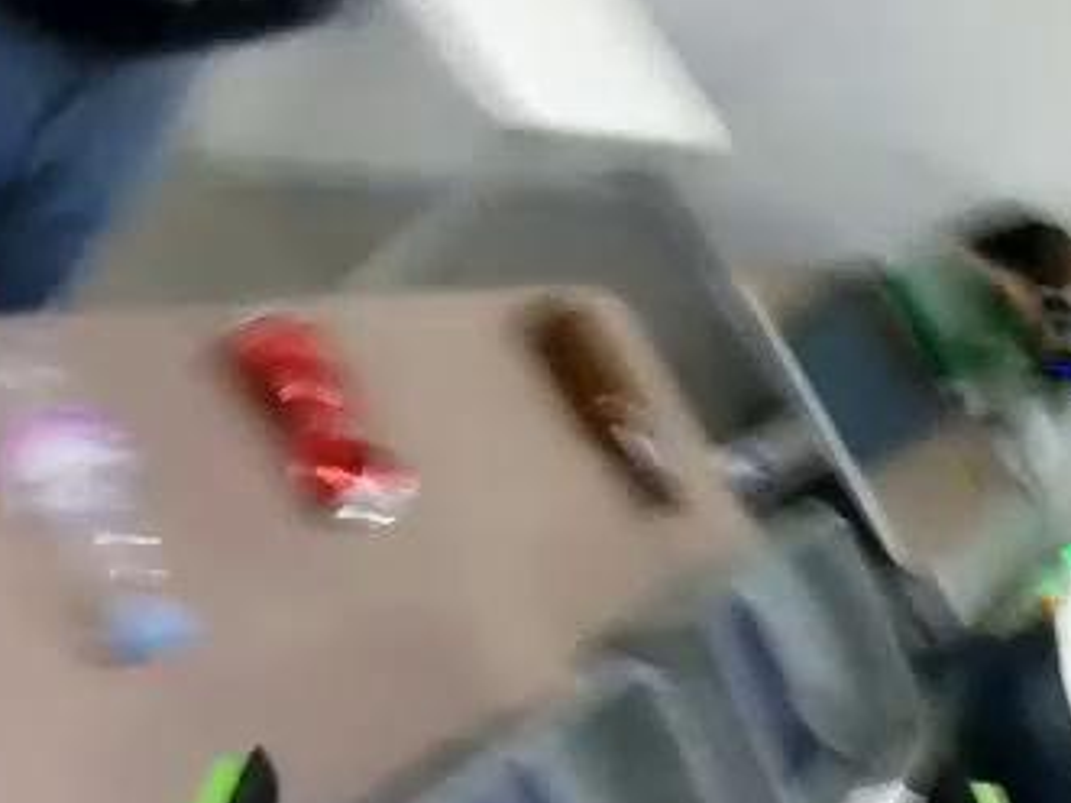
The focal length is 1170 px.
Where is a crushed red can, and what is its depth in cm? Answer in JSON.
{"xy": [283, 361], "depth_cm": 67.9}
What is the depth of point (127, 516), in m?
0.59
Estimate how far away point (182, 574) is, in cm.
60.3
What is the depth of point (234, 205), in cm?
230.4
